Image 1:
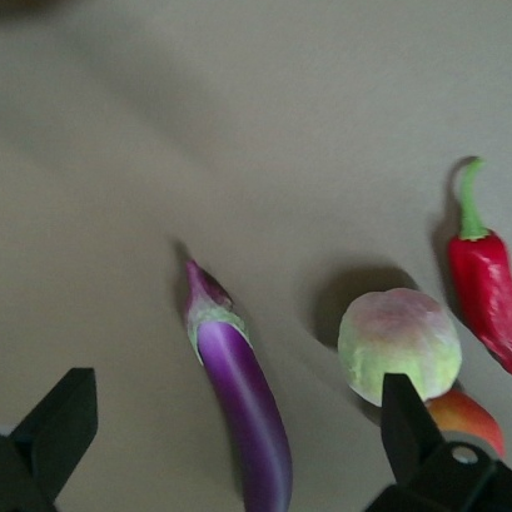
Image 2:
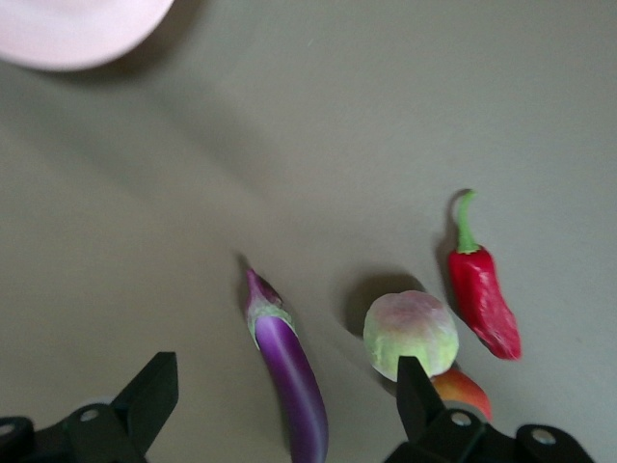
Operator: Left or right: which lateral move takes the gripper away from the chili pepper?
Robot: left
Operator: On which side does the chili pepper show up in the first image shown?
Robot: right
